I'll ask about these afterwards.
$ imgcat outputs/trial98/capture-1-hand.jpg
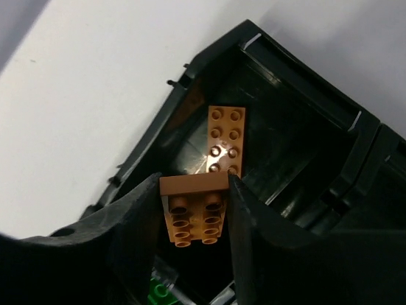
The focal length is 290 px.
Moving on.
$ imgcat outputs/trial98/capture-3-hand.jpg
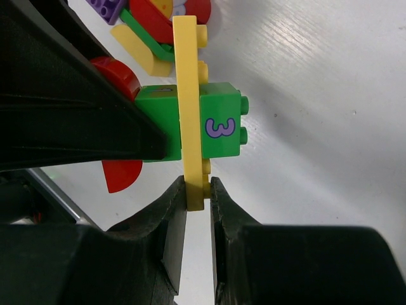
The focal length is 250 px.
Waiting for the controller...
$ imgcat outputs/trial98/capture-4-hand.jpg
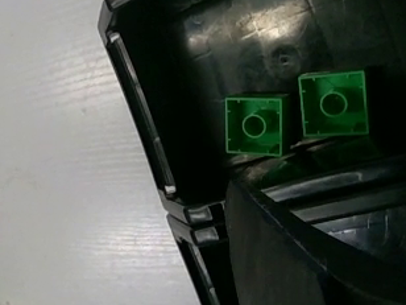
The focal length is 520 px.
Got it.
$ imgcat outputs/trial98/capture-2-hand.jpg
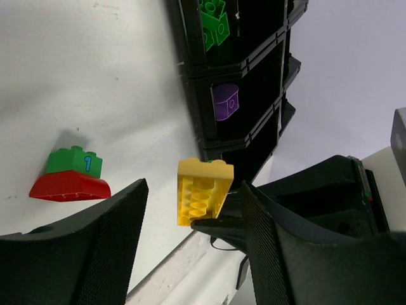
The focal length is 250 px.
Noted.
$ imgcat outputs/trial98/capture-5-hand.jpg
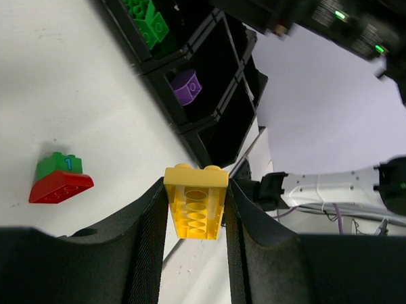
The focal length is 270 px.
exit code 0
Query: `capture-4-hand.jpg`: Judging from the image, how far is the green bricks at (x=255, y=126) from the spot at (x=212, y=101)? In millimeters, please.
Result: 36 millimeters.
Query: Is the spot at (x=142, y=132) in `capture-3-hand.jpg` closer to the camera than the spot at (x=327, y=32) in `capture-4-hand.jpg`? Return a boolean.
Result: True
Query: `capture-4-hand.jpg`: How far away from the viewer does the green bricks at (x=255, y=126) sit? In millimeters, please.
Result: 293 millimeters.
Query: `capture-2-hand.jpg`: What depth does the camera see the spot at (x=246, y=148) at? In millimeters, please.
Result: 531 millimeters.
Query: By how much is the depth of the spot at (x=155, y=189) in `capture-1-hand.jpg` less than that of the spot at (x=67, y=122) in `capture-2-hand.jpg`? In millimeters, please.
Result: 99 millimeters.
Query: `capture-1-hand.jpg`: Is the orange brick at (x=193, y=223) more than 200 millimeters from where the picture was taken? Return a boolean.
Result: False
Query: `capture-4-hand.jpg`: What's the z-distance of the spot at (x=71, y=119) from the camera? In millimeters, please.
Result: 357 millimeters.
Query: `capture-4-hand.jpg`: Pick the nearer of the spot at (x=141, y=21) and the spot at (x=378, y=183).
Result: The spot at (x=378, y=183).
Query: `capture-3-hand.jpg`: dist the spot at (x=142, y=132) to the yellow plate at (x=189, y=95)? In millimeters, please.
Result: 27 millimeters.
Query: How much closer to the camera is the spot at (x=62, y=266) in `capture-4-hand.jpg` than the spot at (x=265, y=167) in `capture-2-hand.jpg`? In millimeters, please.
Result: 408 millimeters.
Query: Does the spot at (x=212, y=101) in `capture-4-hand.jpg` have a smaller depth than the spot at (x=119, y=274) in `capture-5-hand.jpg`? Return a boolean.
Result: False
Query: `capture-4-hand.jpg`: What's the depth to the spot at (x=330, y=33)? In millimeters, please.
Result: 285 millimeters.
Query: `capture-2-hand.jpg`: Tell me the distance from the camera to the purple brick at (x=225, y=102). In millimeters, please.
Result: 368 millimeters.
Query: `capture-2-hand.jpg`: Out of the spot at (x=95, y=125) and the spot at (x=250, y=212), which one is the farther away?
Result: The spot at (x=95, y=125).
